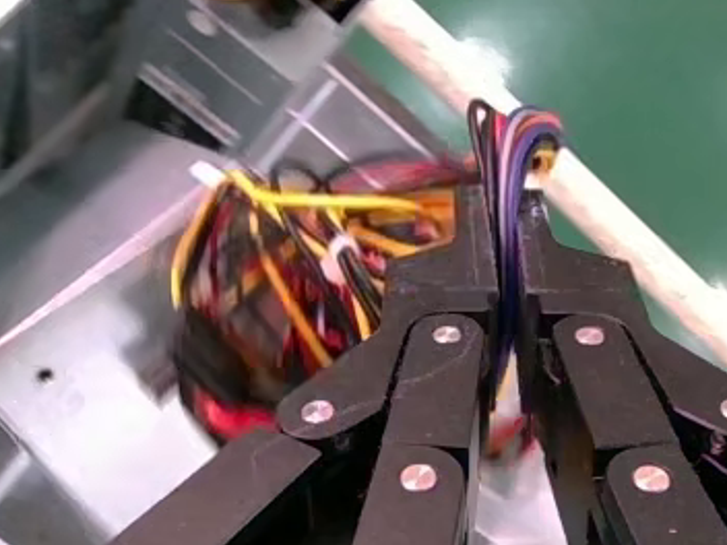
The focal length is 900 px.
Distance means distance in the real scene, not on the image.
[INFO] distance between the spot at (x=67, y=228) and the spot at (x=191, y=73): 8 cm
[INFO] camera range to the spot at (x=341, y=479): 10 cm
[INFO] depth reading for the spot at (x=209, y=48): 34 cm
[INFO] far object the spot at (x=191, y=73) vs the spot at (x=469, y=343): The spot at (x=191, y=73)
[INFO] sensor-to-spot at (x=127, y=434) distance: 36 cm
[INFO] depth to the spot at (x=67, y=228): 38 cm
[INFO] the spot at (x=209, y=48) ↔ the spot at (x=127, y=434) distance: 15 cm
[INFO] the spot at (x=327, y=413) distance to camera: 10 cm
